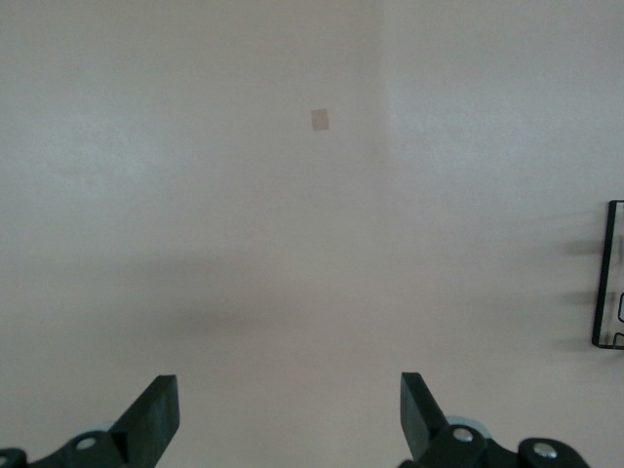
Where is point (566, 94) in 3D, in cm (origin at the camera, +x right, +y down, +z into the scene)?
(36.2, -20.7, 53.8)

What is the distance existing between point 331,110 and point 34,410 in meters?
0.69

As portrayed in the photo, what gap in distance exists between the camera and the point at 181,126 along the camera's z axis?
1.836ft

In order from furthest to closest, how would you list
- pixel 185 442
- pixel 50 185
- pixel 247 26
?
1. pixel 185 442
2. pixel 50 185
3. pixel 247 26

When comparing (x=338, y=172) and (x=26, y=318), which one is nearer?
(x=338, y=172)

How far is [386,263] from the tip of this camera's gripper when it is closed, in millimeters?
430

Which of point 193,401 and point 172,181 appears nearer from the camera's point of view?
point 172,181

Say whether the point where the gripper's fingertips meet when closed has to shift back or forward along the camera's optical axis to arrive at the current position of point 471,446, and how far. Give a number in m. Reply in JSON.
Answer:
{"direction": "back", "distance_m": 0.066}

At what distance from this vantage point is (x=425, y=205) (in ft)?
1.85

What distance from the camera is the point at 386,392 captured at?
0.60 metres

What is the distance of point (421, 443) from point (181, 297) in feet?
1.75

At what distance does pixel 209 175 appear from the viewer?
1.863 ft

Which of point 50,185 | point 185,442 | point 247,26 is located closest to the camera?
point 247,26

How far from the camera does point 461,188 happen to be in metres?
0.56

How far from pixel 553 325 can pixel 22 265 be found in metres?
0.84

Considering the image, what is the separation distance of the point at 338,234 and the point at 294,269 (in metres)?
0.09

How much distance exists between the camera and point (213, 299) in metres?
0.59

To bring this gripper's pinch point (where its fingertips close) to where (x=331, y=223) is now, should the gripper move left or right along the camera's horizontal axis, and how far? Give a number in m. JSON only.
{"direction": "right", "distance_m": 0.034}

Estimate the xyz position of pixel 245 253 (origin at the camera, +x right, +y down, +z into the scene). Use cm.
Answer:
(-10.7, 2.4, 58.1)

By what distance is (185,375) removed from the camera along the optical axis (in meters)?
0.61

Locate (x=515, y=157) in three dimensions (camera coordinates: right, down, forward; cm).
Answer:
(29.4, -11.9, 55.2)

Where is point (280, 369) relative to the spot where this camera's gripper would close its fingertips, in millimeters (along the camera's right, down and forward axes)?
(-45, 147, 439)

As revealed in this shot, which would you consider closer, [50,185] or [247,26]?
[247,26]

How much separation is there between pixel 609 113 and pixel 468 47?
0.741ft

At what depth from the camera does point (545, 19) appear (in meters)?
0.53

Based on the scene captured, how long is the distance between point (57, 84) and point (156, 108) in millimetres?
153

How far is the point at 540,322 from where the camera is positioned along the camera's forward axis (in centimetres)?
58.1
